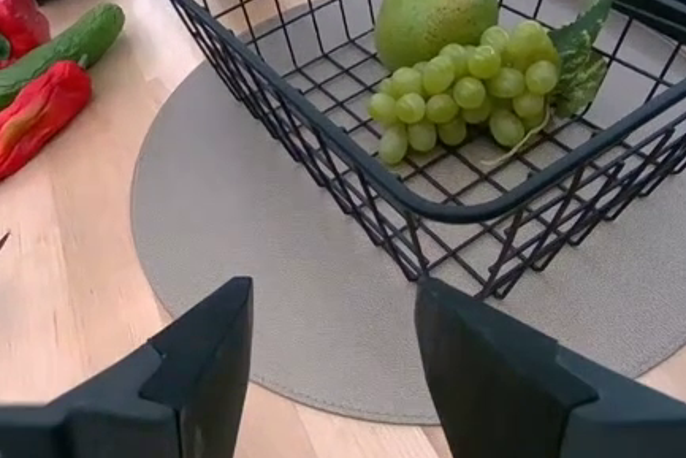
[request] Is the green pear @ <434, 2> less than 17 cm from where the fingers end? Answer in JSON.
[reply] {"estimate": false}
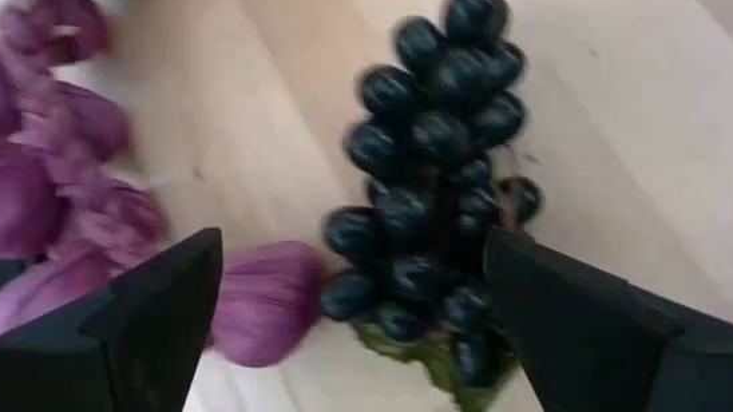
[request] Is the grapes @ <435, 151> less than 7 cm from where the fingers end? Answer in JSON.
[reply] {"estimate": true}
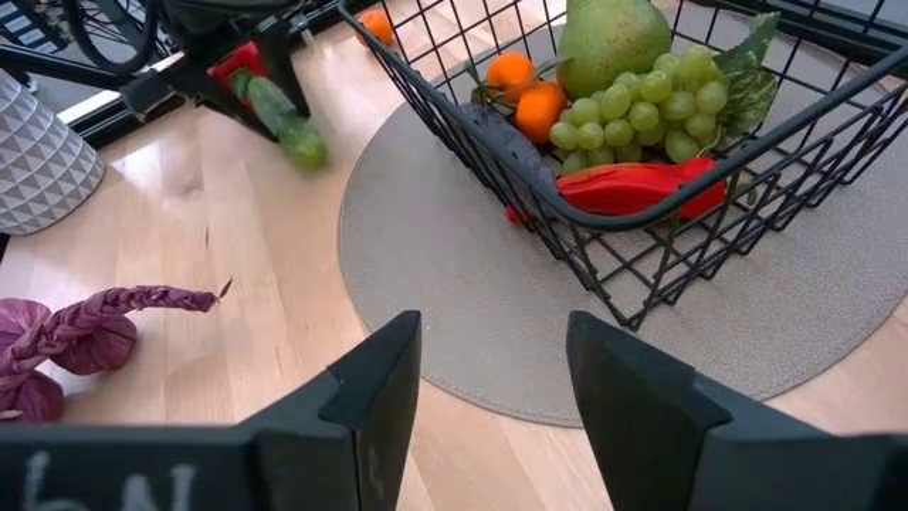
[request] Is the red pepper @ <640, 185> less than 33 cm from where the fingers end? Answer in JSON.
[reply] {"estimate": true}
